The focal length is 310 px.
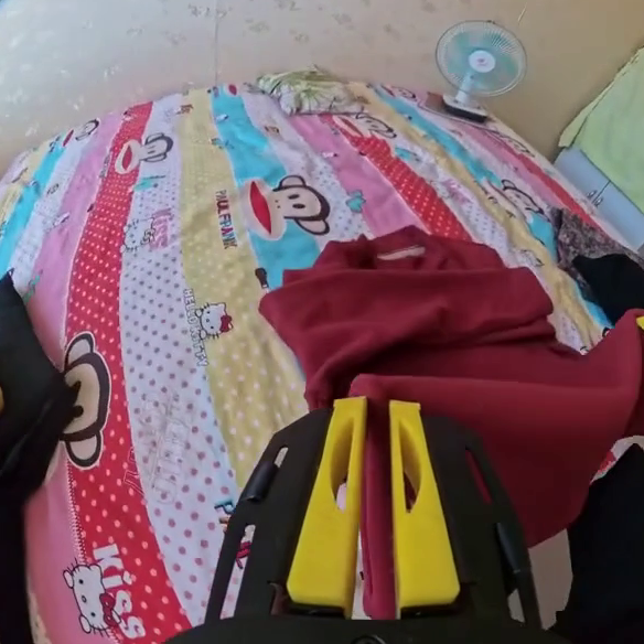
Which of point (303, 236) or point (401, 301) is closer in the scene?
point (401, 301)

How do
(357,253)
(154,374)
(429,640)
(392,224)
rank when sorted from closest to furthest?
1. (429,640)
2. (154,374)
3. (357,253)
4. (392,224)

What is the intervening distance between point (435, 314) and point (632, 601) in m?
0.622

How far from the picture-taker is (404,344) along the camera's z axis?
1.344 ft

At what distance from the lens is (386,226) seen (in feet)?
2.055

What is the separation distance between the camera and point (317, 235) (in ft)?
1.946

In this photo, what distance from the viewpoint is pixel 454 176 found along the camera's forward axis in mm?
818

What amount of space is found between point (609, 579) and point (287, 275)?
0.777 m

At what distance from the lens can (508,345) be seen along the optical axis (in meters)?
0.450

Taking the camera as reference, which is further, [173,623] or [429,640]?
[173,623]

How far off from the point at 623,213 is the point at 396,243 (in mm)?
1951

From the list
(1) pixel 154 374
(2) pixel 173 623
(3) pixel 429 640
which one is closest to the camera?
(3) pixel 429 640

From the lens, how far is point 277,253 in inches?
21.77

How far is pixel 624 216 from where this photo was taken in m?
1.330

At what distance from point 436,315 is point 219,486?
0.357 m

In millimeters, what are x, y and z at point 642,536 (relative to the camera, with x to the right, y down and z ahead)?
(563, 338, 254)

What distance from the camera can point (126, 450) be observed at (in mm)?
331

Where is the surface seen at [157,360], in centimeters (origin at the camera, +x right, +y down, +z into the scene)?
(-23.0, 4.0, 40.9)

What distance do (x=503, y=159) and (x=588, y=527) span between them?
1.209 meters

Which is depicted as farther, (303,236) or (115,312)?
(303,236)

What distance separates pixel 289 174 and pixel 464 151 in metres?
0.654

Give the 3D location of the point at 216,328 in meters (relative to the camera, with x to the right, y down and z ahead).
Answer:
(-0.151, 0.004, 0.445)

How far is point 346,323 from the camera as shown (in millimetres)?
401
